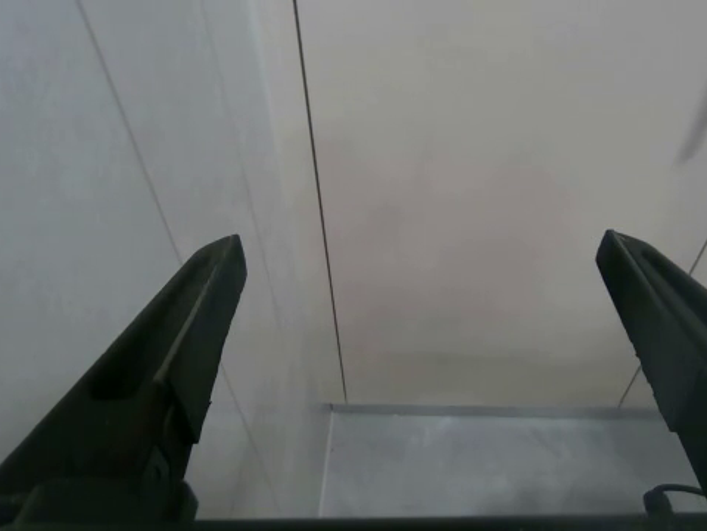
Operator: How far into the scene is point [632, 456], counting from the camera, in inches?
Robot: 26 in.
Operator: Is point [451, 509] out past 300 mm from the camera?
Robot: Yes.
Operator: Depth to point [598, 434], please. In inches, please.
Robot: 27 in.
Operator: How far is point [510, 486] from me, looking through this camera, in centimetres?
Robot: 64 cm.
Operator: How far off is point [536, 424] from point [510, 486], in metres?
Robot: 0.10 m.
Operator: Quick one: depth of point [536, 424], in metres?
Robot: 0.70 m.
